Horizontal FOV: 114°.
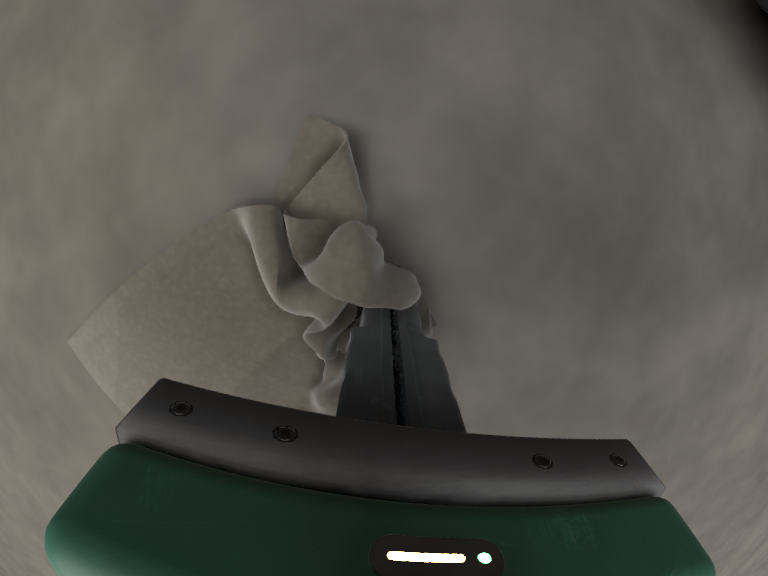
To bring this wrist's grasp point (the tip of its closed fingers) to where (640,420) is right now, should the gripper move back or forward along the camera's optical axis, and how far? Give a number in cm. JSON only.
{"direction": "forward", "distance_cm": 3.3}

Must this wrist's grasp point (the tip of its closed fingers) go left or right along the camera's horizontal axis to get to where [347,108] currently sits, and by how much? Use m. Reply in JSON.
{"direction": "left", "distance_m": 0.018}

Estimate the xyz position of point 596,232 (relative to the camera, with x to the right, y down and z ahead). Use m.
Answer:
(0.111, -0.029, 0.179)

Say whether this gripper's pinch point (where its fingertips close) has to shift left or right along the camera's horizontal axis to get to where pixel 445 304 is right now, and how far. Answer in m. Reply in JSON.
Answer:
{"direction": "right", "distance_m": 0.029}

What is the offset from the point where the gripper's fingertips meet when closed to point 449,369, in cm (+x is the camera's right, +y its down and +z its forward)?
(3.3, 2.6, 1.6)

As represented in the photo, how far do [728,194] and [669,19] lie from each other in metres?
0.114

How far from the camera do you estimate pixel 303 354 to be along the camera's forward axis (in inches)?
7.71

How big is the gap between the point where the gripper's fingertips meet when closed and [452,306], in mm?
34

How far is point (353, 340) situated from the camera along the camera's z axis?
133mm

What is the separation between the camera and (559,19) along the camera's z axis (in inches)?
5.73

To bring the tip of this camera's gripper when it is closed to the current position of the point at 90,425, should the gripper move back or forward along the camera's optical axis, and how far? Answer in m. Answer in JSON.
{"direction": "forward", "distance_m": 0.031}

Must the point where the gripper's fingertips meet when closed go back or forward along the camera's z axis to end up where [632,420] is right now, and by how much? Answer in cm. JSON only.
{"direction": "forward", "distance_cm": 3.2}

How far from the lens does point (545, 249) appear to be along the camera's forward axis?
181 mm

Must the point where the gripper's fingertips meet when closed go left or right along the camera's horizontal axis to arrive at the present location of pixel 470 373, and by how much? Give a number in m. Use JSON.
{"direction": "right", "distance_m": 0.045}

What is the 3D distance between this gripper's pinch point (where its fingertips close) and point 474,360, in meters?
0.053

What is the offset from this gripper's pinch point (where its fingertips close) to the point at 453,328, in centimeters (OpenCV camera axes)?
(3.4, 0.3, 0.8)

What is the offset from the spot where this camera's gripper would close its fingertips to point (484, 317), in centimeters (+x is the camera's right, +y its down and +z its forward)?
(5.0, -0.3, 0.7)

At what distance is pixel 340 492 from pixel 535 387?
17.9cm

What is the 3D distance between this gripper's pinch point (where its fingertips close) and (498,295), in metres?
0.058

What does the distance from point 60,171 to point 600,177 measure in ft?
0.988
